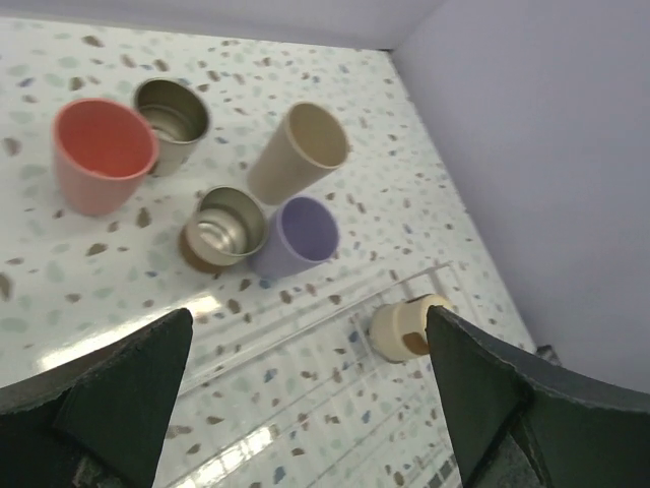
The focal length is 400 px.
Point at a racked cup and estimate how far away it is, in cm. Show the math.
Position in the image: (408, 327)
Endpoints: (406, 302), (419, 356)
Apparent span = sqrt((419 - 406)^2 + (356 - 302)^2) = 56 px
Physical span: about 6.3 cm
Depth = focal length * physical span / apparent span = 400 * 6.3 / 56 = 45.0 cm
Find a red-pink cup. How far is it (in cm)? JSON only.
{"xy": [100, 151], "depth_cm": 38.7}
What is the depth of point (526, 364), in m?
0.089
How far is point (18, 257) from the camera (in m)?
0.352
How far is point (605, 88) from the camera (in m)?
0.652
